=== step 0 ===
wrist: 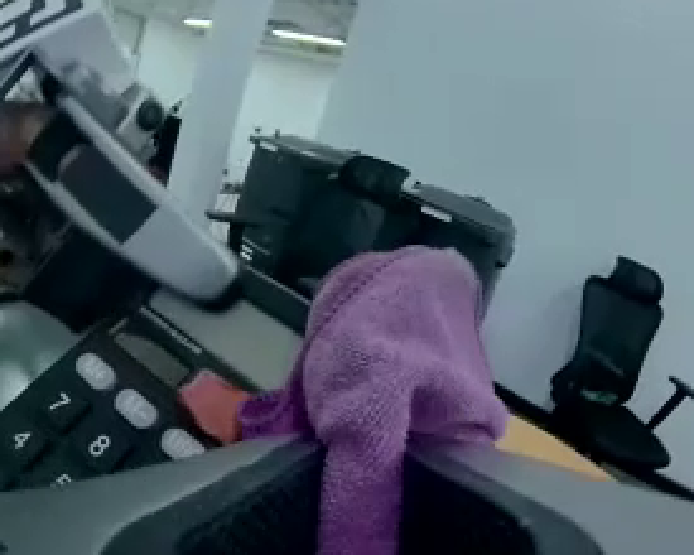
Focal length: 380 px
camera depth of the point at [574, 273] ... 6ft
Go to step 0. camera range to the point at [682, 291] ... 5ft
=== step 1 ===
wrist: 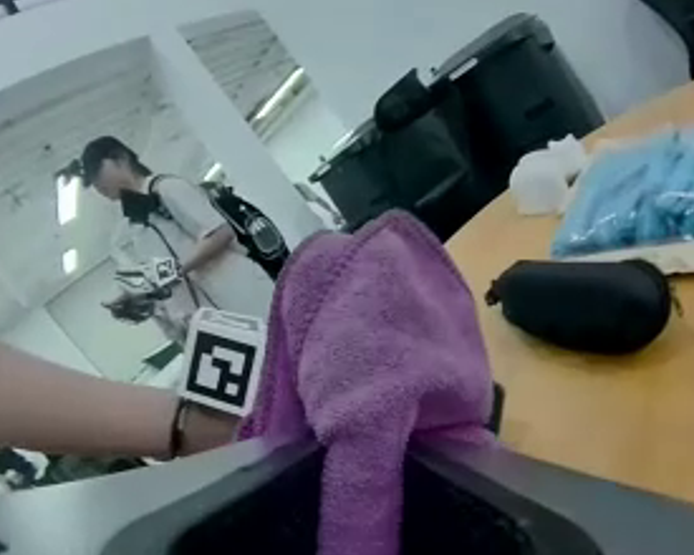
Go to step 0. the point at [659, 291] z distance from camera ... 5ft
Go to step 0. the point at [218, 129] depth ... 7ft
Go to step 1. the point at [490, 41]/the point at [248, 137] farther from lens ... the point at [248, 137]
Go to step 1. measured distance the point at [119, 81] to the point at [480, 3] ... 9ft
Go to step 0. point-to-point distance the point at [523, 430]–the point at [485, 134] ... 6ft
